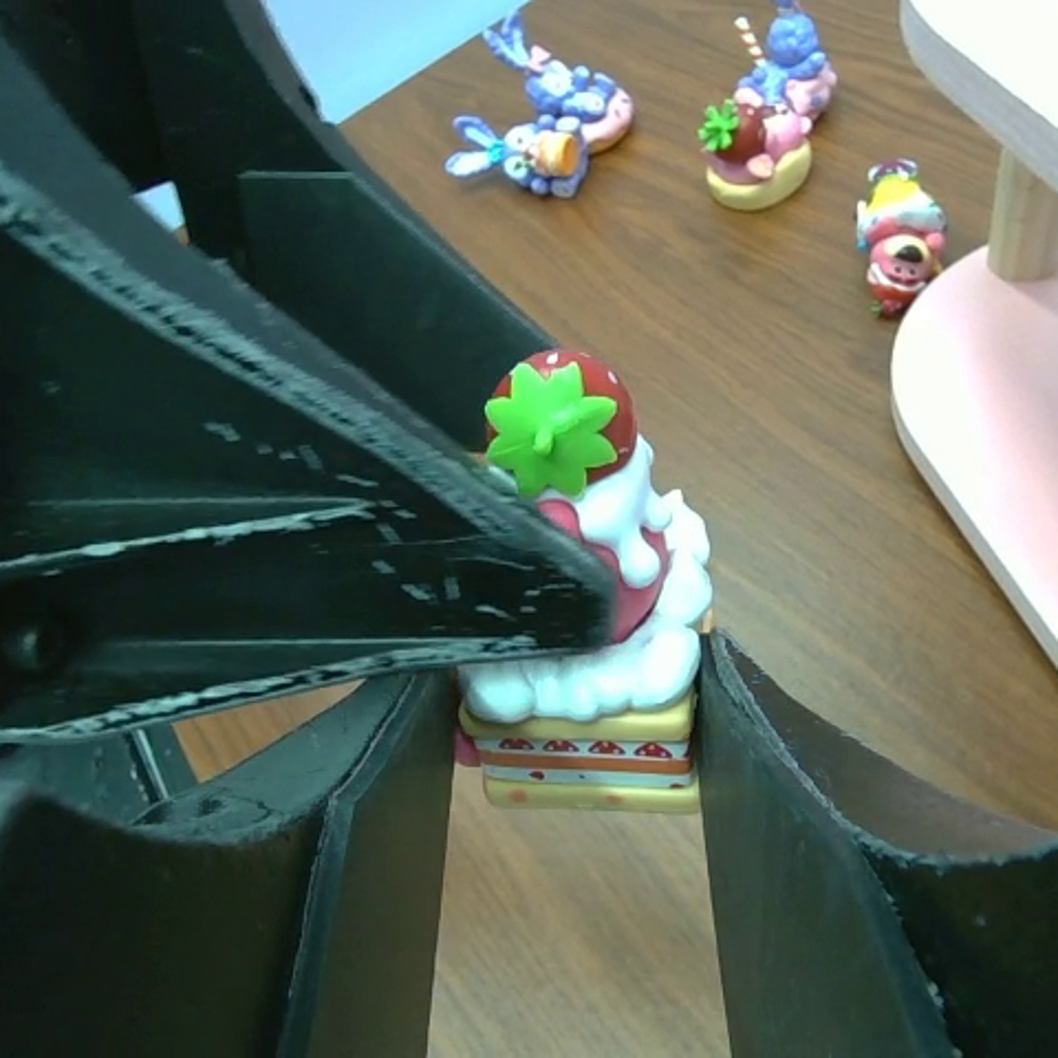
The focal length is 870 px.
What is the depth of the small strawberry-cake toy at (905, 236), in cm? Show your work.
True size ≈ 4.1 cm
Endpoints: (858, 246), (946, 228)
Size in the image = √((946 − 858)² + (246 − 228)²) = 90 px
Distance = focal length × true size ÷ size in the image = 870 × 4.1 ÷ 90 = 39.6 cm
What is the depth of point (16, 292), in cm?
8.8
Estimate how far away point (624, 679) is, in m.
0.12
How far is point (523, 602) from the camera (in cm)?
11.3
